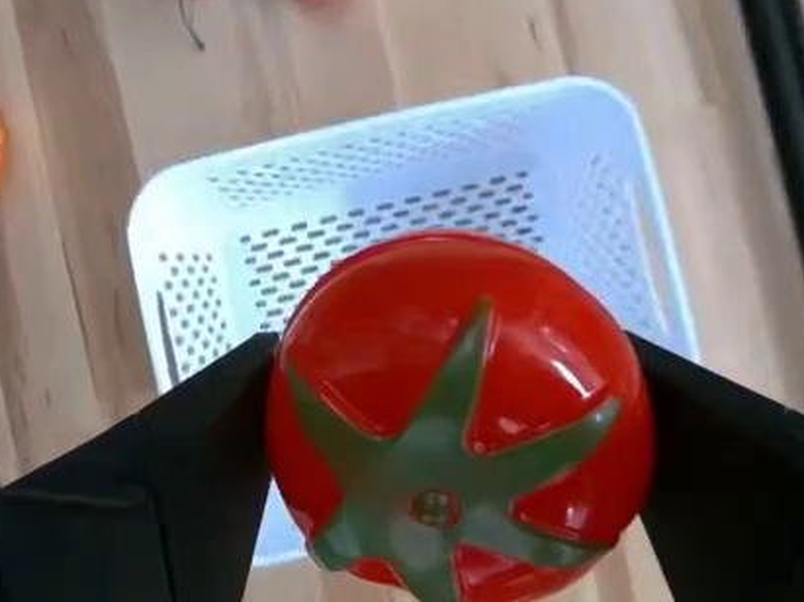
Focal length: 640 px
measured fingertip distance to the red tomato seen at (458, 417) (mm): 32
